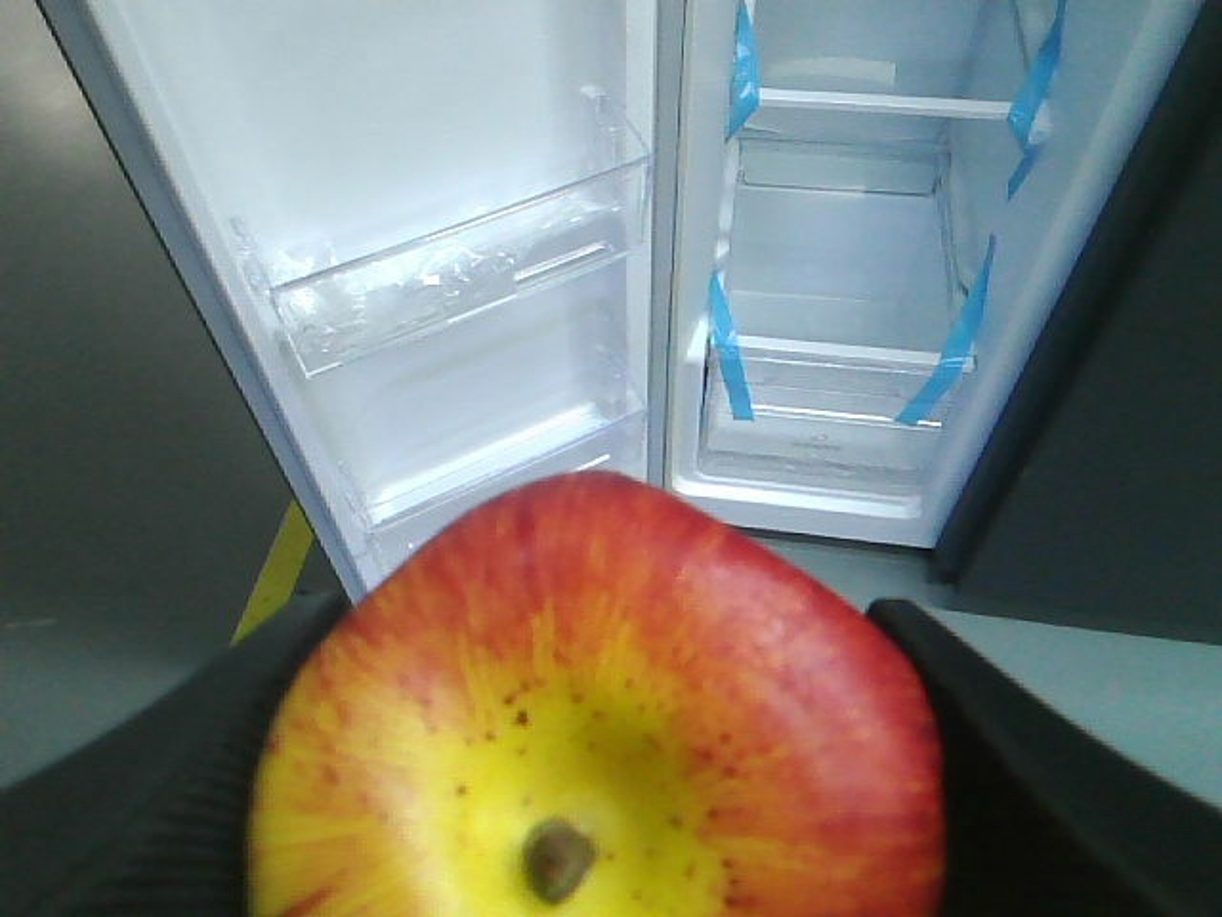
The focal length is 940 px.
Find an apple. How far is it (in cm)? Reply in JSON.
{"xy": [596, 707], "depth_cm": 8.8}
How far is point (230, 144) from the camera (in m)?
0.57
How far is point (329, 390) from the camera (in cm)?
75.9
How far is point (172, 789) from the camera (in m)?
0.07
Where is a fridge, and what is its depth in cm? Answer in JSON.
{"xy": [537, 285], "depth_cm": 70.4}
